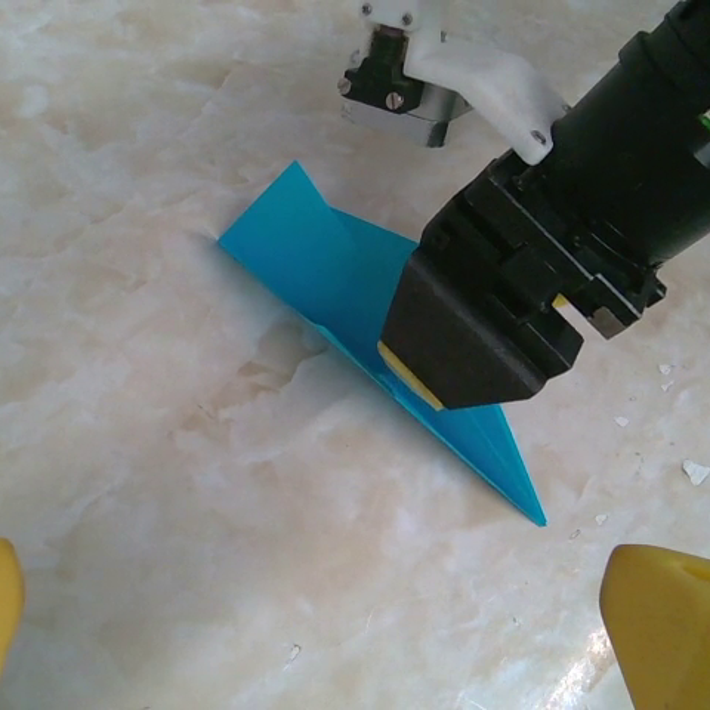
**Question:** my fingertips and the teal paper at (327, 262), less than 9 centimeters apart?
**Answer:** No

